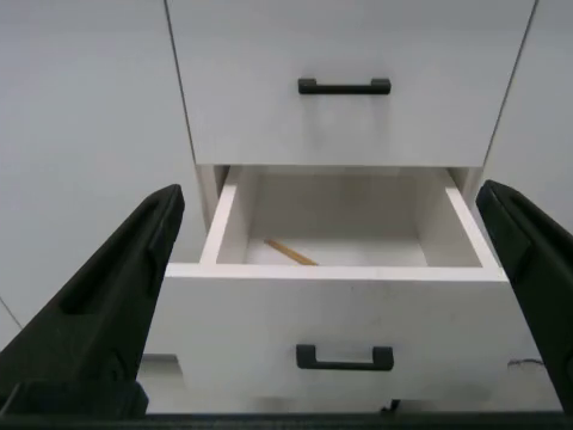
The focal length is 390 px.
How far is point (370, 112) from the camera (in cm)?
46.6
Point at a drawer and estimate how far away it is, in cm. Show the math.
Position in the image: (438, 45)
Opposite edges: (182, 83), (507, 83)
Apparent size = 507 - 182 = 325 px
Actual size ≈ 37.7 cm
Distance from the camera = focal length · actual size / apparent size = 390 · 37.7 / 325 = 45.2 cm
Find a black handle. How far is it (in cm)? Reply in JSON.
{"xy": [382, 364], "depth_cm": 40.9}
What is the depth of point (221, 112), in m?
0.465
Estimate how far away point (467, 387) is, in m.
0.472
